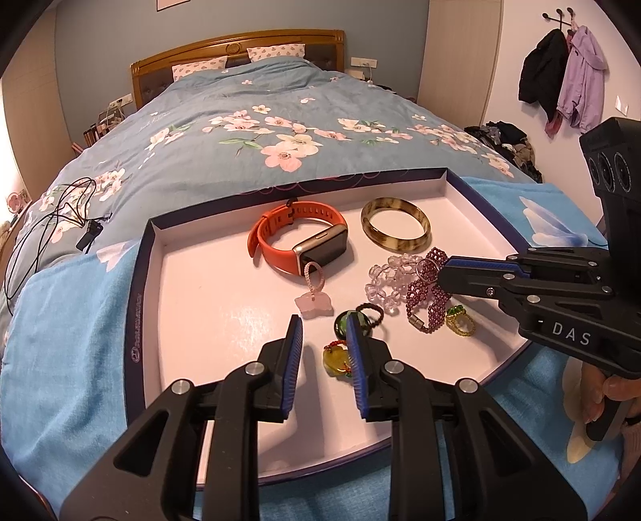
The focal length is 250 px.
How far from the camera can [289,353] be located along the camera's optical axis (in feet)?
0.301

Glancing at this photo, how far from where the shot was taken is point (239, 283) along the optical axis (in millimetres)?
163

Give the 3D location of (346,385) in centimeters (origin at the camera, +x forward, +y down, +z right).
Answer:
(12.1, 6.9, 1.2)

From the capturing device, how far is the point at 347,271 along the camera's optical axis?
0.571 feet

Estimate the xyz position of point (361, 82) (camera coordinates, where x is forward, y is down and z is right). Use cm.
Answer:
(120.7, -106.2, 23.1)

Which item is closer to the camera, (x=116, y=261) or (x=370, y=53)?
(x=116, y=261)

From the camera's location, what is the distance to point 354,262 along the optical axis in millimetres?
179

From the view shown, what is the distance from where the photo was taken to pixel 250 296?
157 millimetres

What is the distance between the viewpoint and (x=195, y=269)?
16.9 cm

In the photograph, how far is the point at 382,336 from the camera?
14.2cm

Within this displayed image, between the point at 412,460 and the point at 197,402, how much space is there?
68 millimetres

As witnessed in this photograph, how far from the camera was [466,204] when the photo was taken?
0.737ft

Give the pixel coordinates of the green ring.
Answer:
(341,325)

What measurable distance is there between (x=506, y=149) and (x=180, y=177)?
5.453 ft

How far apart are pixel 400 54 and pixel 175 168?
8.008 feet

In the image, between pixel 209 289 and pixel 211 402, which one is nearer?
pixel 211 402

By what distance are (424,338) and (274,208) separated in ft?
0.478

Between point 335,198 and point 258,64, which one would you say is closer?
point 335,198
